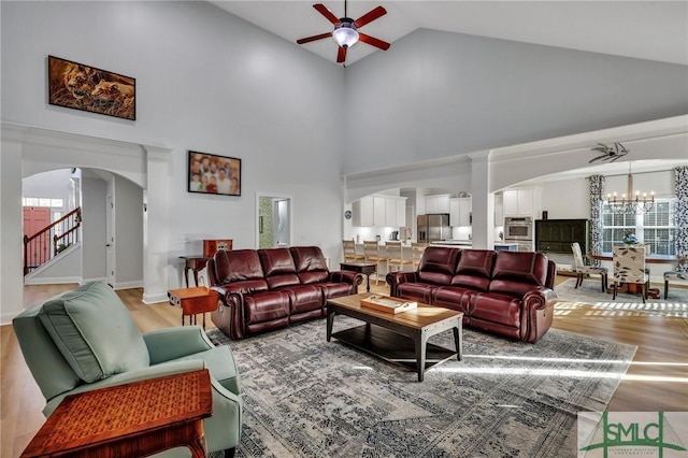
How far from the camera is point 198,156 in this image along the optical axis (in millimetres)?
6031

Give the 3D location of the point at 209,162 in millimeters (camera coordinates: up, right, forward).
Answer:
(1278, -2607, 6180)

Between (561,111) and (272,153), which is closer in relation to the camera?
(561,111)

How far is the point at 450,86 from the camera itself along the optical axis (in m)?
6.24

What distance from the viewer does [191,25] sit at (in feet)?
19.6

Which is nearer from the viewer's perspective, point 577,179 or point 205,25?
point 205,25

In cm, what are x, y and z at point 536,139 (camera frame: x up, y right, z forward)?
(145, 312, 516)

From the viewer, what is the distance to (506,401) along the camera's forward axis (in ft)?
7.92

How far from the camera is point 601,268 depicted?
6.45m

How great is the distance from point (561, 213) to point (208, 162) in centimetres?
924

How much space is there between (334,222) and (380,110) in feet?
9.86

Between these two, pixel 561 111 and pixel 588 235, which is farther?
pixel 588 235

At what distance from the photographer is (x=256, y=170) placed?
6953 millimetres

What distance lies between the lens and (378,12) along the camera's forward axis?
3.68 m

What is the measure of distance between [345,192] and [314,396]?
21.8 feet

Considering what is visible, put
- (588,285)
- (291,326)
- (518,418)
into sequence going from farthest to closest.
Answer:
(588,285) > (291,326) > (518,418)

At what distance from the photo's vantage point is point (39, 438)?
952 millimetres

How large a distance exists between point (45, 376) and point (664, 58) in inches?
255

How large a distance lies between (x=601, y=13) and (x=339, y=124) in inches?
231

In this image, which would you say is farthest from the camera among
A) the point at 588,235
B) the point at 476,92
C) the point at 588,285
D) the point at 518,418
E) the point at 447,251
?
the point at 588,235

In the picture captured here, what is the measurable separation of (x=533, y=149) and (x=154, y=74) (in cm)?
666

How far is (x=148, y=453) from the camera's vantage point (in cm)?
104

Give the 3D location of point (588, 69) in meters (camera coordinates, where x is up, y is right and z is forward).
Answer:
(2.34, 3.59, 4.69)
